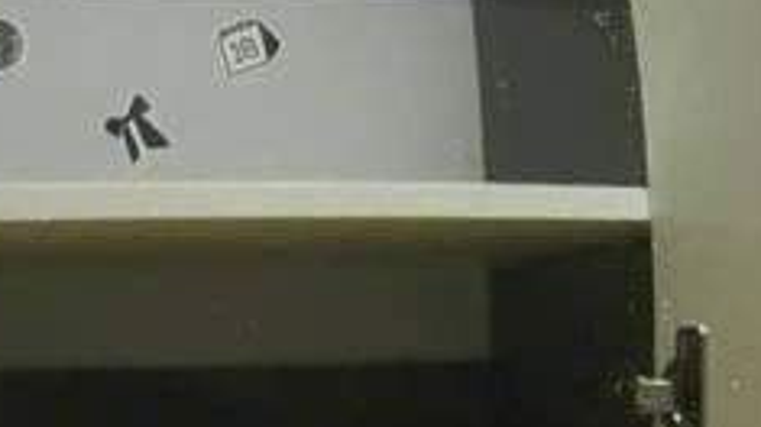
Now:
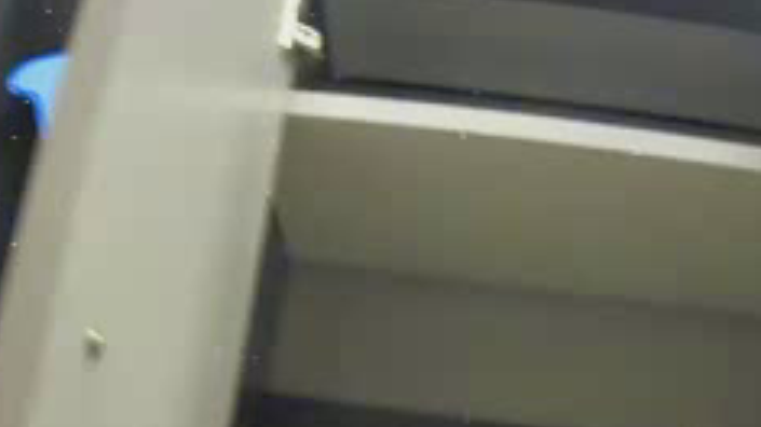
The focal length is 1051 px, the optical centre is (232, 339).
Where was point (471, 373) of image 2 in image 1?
out of view
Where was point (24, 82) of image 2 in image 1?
out of view
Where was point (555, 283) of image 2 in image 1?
out of view
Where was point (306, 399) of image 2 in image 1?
out of view
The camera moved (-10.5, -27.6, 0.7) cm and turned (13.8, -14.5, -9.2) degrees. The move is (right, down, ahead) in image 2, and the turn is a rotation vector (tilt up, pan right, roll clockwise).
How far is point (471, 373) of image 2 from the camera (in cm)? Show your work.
Same point in image 1: out of view, so can't triangulate
Depth by eye ≈ 70.1 cm
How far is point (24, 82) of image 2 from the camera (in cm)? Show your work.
Same point in image 1: out of view, so can't triangulate
Depth by eye ≈ 124.8 cm
